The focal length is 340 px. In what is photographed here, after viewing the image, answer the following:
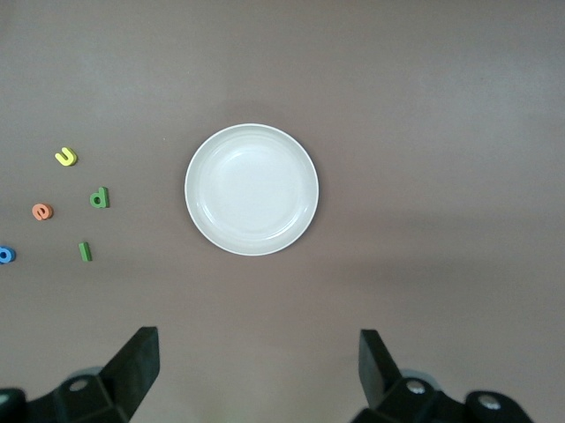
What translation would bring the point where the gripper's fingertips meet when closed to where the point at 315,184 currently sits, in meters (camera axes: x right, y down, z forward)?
(0.057, -0.102, 0.346)

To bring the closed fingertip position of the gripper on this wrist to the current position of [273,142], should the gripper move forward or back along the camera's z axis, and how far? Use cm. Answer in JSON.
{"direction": "forward", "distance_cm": 34.4}

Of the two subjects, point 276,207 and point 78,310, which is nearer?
point 276,207

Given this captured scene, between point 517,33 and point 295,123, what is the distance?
1.127 ft

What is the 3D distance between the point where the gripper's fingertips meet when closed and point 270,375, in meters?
0.49

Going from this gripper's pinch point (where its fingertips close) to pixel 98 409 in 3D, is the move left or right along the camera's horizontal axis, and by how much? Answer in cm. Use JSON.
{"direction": "left", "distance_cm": 4.1}

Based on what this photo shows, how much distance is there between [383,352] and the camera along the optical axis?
125 millimetres

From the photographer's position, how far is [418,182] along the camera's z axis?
530 millimetres

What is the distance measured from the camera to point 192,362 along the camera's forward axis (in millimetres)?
596

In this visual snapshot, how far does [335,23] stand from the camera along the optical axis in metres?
0.48

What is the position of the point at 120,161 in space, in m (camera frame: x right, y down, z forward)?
(-0.253, -0.079, 0.523)

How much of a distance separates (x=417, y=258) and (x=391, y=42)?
33.3cm

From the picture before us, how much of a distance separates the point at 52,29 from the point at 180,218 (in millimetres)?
324

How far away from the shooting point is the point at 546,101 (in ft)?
1.66

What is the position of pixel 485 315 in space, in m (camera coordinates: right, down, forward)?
(0.341, 0.173, 0.574)

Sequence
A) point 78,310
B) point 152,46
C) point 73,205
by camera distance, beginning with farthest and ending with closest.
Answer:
point 78,310 → point 73,205 → point 152,46

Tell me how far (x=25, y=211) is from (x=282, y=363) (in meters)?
0.49

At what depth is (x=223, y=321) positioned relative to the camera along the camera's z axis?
579mm

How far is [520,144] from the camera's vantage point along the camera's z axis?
51.8 centimetres

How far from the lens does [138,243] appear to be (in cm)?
55.1

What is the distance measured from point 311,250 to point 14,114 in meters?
0.50

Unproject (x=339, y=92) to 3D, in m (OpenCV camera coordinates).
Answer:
(0.081, -0.178, 0.503)

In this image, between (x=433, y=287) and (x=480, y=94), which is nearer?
(x=480, y=94)

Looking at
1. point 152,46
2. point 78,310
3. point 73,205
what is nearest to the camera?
point 152,46

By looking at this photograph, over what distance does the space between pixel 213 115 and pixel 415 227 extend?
14.17 inches

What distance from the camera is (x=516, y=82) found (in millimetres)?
500

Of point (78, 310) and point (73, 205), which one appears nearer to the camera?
point (73, 205)
